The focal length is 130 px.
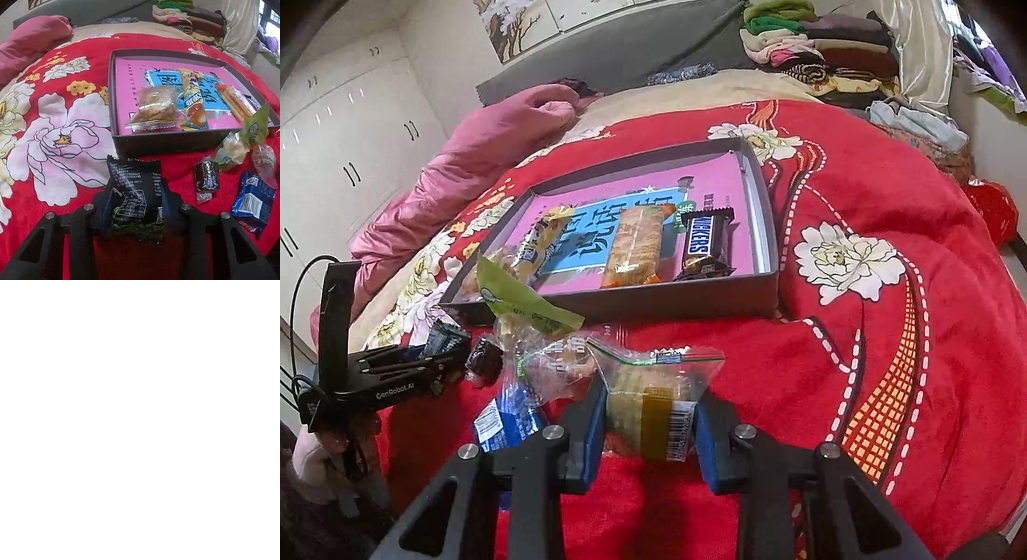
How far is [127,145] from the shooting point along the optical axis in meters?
0.11

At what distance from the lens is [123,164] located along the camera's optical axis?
97 millimetres

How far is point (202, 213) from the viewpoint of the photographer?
6.6 centimetres

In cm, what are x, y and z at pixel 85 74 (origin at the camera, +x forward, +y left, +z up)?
(19.1, 9.0, 11.1)

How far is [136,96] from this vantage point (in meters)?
0.18

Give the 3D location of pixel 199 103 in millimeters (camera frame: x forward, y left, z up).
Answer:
(136, -67, 42)

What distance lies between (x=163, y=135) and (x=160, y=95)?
0.05 m

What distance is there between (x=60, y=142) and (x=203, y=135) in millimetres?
143

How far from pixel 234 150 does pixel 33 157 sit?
0.20m

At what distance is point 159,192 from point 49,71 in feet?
0.99

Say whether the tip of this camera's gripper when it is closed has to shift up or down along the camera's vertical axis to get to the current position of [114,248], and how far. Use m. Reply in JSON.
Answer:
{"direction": "down", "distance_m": 0.043}

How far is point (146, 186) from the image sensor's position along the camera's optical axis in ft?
0.29

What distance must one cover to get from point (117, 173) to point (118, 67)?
0.668 feet

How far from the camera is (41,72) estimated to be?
21.4cm

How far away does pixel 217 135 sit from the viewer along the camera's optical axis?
11.7 centimetres

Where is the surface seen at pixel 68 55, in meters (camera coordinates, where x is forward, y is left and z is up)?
(0.282, 0.203, 0.247)

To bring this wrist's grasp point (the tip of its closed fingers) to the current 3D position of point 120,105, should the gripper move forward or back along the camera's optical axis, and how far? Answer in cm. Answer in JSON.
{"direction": "forward", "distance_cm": 3.5}

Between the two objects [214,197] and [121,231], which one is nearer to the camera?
[121,231]

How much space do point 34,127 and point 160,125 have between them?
0.17 metres

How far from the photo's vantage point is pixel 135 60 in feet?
0.81

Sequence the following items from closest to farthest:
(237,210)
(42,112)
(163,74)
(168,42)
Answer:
1. (237,210)
2. (42,112)
3. (163,74)
4. (168,42)

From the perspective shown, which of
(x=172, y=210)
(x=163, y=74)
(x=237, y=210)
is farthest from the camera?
(x=163, y=74)

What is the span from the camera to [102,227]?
0.203 ft

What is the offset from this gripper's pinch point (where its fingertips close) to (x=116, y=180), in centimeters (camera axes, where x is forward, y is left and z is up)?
(-3.7, 1.6, 1.3)

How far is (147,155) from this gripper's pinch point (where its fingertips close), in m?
0.03

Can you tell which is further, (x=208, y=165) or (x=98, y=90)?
(x=98, y=90)

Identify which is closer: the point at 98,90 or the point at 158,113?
the point at 158,113
